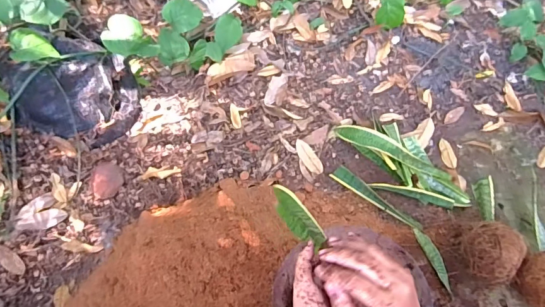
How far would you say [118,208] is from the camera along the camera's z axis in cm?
102.4

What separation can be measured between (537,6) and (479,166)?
62.1cm

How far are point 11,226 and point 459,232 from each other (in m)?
1.074

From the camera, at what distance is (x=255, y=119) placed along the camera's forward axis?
1.169 meters

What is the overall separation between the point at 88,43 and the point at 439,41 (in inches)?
41.17

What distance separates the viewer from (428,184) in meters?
0.987

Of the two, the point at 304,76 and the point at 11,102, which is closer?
the point at 11,102

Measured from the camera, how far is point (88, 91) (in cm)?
106.1

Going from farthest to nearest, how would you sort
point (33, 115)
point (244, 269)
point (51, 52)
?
point (33, 115)
point (51, 52)
point (244, 269)

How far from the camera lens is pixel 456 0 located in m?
1.306

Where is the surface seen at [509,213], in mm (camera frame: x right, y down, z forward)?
(561, 142, 925)

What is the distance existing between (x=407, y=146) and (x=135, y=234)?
2.445 feet

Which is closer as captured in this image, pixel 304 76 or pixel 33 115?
pixel 33 115

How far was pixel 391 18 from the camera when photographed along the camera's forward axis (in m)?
1.227

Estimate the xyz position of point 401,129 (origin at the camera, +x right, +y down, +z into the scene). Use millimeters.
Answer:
(370, -70, 1122)

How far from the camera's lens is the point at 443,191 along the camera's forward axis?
96.7 centimetres

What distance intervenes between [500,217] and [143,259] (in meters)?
0.802

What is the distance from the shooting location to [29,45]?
0.914 m

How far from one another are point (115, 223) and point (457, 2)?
4.154ft

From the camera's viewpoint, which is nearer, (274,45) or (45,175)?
(45,175)

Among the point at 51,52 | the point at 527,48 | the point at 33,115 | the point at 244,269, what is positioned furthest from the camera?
the point at 527,48

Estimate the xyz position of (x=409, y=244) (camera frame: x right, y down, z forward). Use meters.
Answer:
(0.314, 0.208, 0.899)

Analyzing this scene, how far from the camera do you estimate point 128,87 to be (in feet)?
3.712
